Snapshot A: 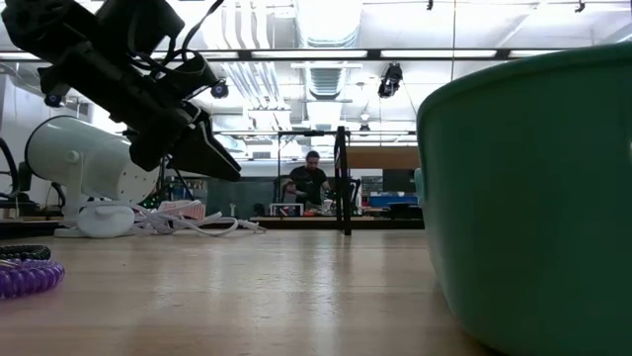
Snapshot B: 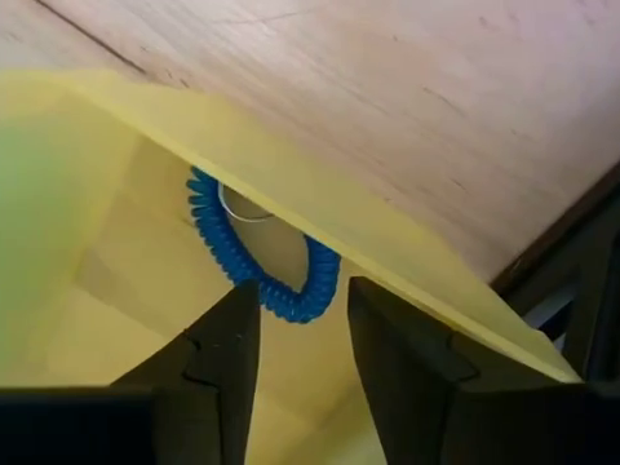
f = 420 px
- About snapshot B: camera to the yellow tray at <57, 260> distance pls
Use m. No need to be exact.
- 0.14 m
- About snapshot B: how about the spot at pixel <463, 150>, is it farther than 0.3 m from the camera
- no
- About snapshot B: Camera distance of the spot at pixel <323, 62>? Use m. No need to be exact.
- 0.12 m
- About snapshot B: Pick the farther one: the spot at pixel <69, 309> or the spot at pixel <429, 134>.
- the spot at pixel <69, 309>
